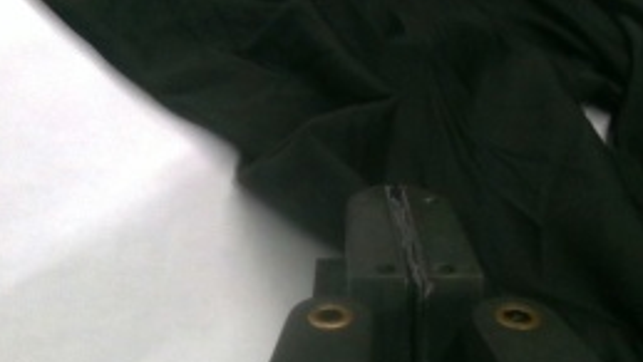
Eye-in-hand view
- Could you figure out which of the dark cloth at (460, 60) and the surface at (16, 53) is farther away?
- the dark cloth at (460, 60)
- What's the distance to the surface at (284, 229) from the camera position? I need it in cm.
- It's about 16.5cm away.
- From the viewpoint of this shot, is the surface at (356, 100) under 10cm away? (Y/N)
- N
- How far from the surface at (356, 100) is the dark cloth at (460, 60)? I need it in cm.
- Looks like 5.7cm.
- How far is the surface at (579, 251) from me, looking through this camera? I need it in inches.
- The depth is 7.9in.
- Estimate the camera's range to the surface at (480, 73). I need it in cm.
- It's 22.5cm away.
